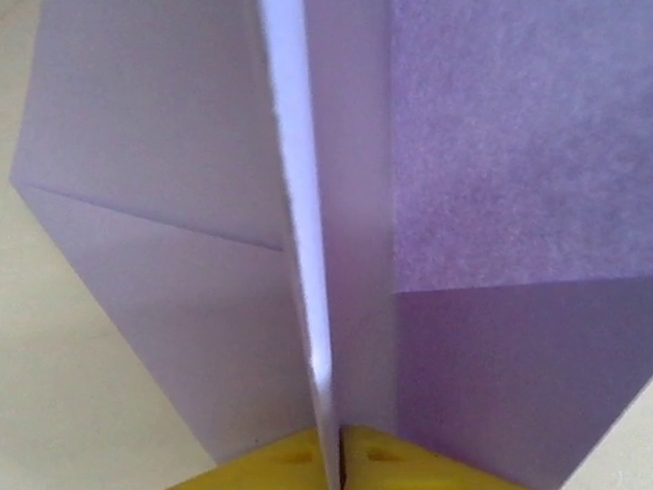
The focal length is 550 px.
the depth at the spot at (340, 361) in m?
0.089 m
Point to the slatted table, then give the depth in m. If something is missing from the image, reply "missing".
missing
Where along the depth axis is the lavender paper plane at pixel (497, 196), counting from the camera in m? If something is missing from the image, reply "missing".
0.080 m
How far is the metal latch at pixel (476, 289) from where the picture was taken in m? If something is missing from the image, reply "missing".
missing
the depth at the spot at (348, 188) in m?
0.081 m
